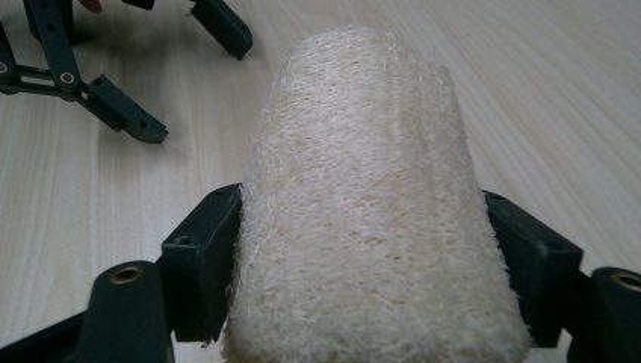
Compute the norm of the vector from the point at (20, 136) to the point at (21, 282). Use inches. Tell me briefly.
As the crow flies, the point at (20, 136) to the point at (21, 282) is 3.8 inches.
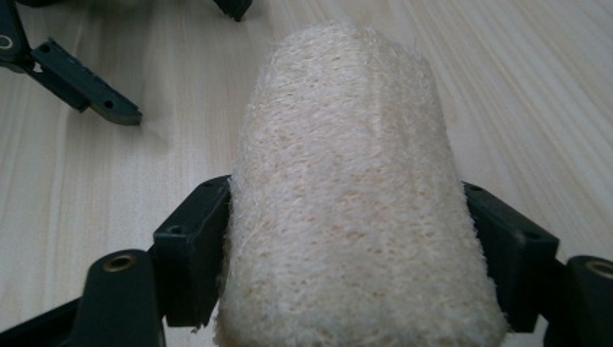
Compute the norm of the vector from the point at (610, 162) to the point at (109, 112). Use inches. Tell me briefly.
As the crow flies, the point at (610, 162) to the point at (109, 112) is 8.0 inches.
